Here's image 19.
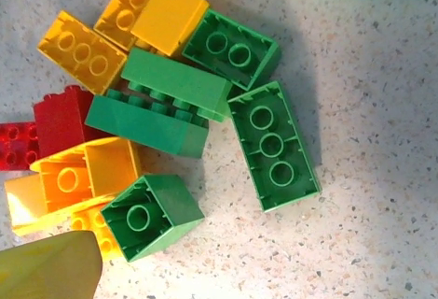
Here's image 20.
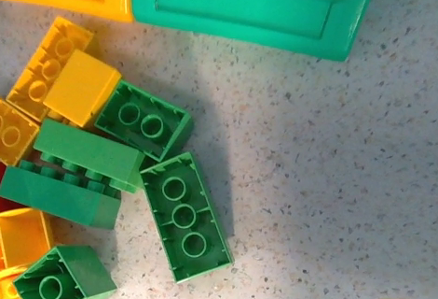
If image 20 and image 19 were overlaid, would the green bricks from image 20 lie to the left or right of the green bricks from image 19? left
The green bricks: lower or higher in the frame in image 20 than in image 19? lower
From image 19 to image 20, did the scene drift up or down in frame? down
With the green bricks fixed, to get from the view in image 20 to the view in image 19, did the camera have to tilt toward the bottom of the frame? yes
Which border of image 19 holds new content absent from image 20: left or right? left
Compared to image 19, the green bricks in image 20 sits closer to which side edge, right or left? left
